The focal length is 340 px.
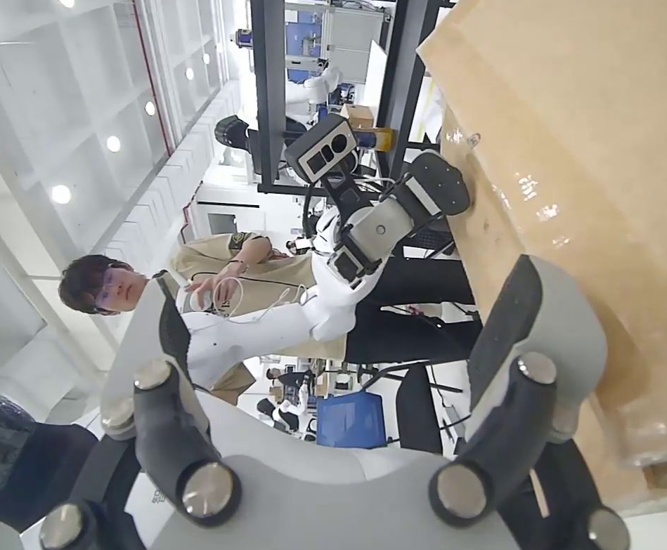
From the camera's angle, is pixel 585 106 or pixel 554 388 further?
pixel 585 106

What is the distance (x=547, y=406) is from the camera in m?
0.07

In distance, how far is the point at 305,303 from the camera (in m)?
0.72

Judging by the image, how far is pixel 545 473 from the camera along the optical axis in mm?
79

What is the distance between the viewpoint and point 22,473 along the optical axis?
40.6cm

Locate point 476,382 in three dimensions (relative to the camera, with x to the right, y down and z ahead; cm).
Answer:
(3.7, 2.9, 9.1)

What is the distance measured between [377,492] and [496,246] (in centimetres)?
22.4

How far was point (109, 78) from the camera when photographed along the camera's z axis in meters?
4.16

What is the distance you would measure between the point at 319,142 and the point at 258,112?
498 mm

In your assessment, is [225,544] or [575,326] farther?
[575,326]

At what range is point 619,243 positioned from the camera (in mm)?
124

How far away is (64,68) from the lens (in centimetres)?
357.2

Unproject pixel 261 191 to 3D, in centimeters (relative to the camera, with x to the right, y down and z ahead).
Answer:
(-18.4, -19.4, 83.6)

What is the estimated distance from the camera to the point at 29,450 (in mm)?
418

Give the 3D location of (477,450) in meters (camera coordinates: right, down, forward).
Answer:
(0.027, 0.034, 0.066)

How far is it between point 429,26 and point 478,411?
2.534ft

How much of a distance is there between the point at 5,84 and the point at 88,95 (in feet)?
3.36

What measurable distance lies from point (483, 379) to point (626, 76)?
0.487 feet

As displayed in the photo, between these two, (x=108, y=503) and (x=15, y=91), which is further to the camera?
(x=15, y=91)

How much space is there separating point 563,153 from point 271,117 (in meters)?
0.73

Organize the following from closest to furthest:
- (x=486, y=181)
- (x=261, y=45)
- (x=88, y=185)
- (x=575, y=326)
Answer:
(x=575, y=326), (x=486, y=181), (x=261, y=45), (x=88, y=185)

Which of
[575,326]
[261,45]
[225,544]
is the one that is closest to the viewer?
[225,544]

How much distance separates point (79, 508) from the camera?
0.222ft
